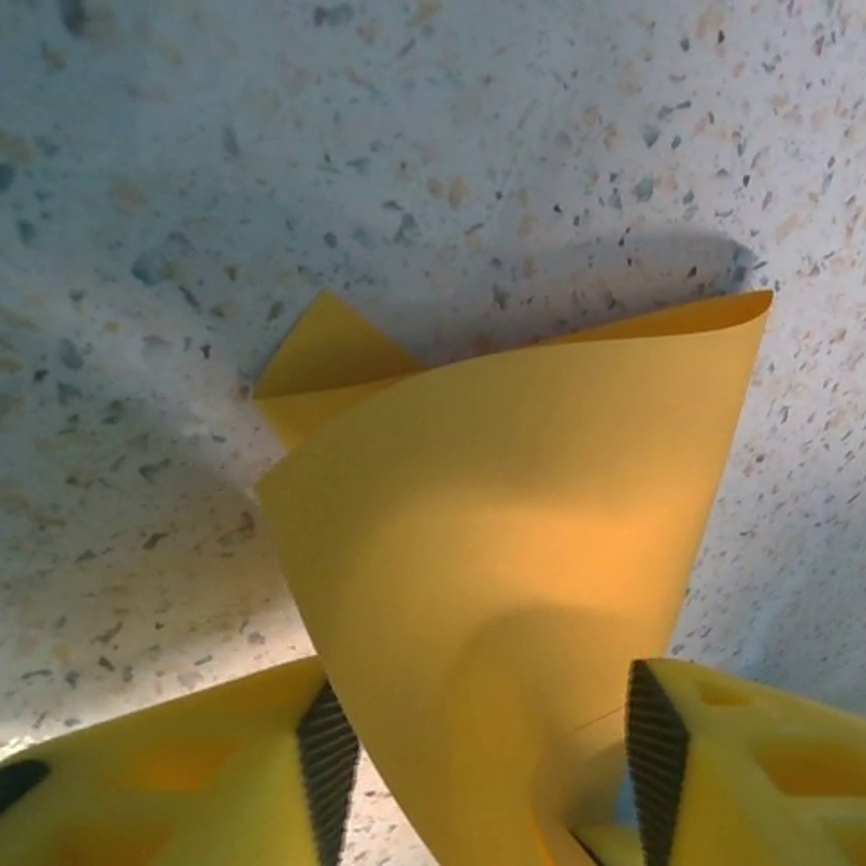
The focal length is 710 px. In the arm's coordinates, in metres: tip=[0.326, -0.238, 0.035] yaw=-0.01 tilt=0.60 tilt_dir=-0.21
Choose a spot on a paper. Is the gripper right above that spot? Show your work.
Paper: at (520, 524)
Spot straight below the gripper: (460, 648)
Error right in the image ≈ 0.012 m
Error up in the image ≈ 0.014 m
Image right, in the arm's axes = (cos(yaw), sin(yaw)) = (cos(-0.01), sin(-0.01)) = (1.000, -0.010)
Image up, in the arm's axes = (-sin(yaw), cos(yaw)) = (0.010, 1.000)
Move = error right × image right + error up × image up = 0.012 × (1.000, -0.010) + 0.014 × (0.010, 1.000) = (0.012, 0.014) m
New position = tip + move = (0.326, -0.238) + (0.012, 0.014) = (0.338, -0.224) m
Distance to move = √(0.012² + 0.014²) = 0.018 m
Lined up (within 0.02 m)? 0.018 < 0.02, so yes
